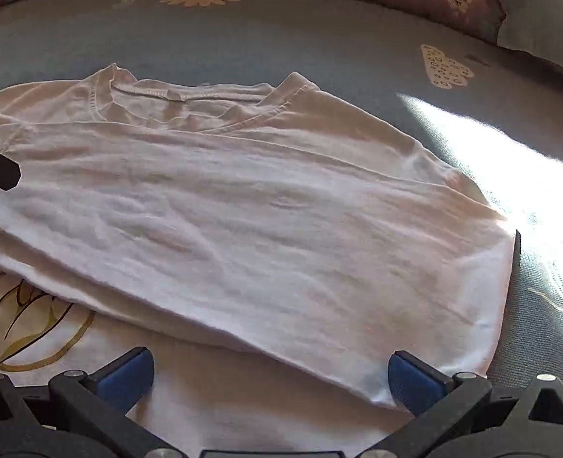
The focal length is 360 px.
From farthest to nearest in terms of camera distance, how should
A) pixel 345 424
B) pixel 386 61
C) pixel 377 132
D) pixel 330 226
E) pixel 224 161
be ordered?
1. pixel 386 61
2. pixel 377 132
3. pixel 224 161
4. pixel 330 226
5. pixel 345 424

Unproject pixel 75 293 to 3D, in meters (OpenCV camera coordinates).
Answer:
(-0.100, 0.029, 0.156)

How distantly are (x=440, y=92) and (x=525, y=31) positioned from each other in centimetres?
29.1

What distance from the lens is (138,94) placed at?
0.924 ft

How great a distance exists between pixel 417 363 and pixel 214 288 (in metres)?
0.094

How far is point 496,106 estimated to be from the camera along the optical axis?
332mm

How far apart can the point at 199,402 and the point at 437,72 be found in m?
0.401

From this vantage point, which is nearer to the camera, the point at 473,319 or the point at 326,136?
the point at 473,319

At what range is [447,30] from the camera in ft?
1.662

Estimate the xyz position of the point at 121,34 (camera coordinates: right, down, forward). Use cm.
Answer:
(-19.7, -25.2, 38.4)

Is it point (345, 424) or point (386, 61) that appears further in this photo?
point (386, 61)

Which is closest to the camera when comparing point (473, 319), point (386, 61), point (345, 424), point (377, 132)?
point (345, 424)

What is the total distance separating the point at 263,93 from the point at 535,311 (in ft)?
0.817

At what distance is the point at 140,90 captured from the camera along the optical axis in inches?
11.26

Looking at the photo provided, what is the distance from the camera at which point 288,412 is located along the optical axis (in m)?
0.133

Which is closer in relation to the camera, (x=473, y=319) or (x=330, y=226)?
(x=473, y=319)

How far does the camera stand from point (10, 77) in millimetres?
320

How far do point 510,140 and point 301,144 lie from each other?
0.695 ft

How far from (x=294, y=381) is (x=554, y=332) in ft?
0.525

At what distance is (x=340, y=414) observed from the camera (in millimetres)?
133

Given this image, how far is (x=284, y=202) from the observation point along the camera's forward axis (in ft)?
0.655

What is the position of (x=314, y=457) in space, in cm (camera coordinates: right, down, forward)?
(0.6, 3.9, 5.4)

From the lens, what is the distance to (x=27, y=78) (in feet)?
1.029
